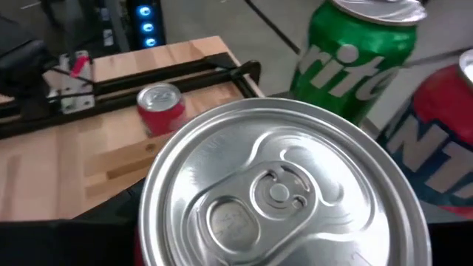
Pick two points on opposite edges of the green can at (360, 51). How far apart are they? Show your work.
Actual size ~ 5.9 cm
Opposite edges: (308, 30), (399, 67)
Size in pixels = sqrt((399 - 308)**2 + (67 - 30)**2) = 98 px
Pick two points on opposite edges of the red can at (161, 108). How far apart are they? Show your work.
Actual size ~ 5.8 cm
Opposite edges: (141, 116), (183, 100)
Size in pixels = sqrt((183 - 141)**2 + (116 - 100)**2) = 45 px
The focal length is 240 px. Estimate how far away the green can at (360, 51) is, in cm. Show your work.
Distance from the camera = focal length * actual size / size in pixels = 240 * 5.9 / 98 = 14.4 cm
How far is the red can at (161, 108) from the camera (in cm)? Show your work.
Distance from the camera = focal length * actual size / size in pixels = 240 * 5.8 / 45 = 30.9 cm
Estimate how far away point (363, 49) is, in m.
0.14
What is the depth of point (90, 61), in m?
0.55
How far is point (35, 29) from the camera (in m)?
1.94
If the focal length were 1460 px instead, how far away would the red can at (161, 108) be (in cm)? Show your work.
Distance from the camera = focal length * actual size / size in pixels = 1460 * 5.8 / 45 = 188.2 cm
